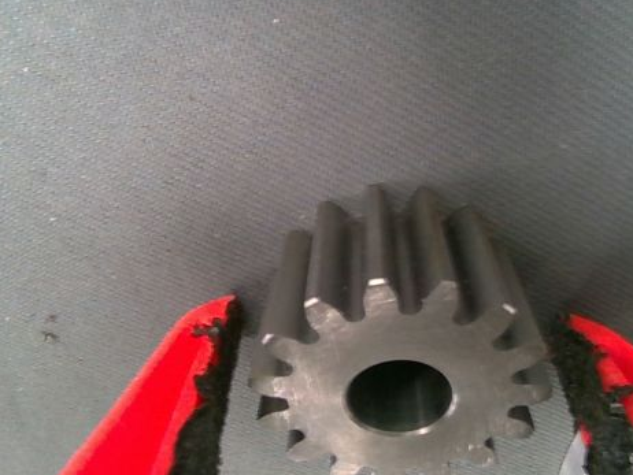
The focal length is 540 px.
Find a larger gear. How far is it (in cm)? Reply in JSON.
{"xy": [399, 353], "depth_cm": 7.3}
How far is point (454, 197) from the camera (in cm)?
8.8
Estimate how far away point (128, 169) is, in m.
0.09
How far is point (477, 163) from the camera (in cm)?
8.5
